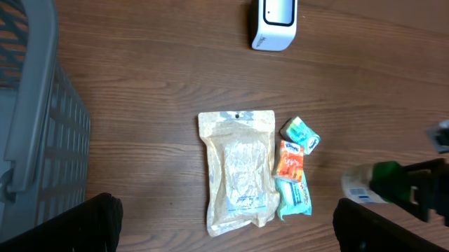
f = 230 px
Which border of the image, left or right, is nearer to the barcode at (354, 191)?
(A) right
(B) left

(A)

If this photo were flipped horizontally, left to right, would the rounded white scanner be on the right or left side of the barcode?
(A) left
(B) right

(B)

Suppose the gripper picks items starting from the bottom of the frame and working up. Which of the barcode or the rounded white scanner does it pick second?
(A) the rounded white scanner
(B) the barcode

(A)

